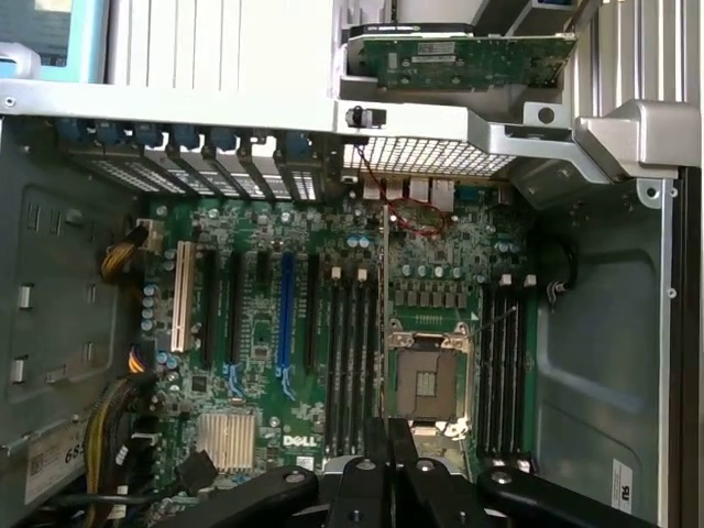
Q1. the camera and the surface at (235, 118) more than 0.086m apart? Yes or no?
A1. yes

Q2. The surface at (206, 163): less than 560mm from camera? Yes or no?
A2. yes

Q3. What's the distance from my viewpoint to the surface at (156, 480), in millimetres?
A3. 340mm from the camera.

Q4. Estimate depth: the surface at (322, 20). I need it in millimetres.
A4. That's 384mm.

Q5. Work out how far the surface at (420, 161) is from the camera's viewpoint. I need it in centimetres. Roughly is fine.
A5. The surface at (420, 161) sits about 30cm away.

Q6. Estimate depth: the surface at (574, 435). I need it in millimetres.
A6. Its depth is about 298mm.

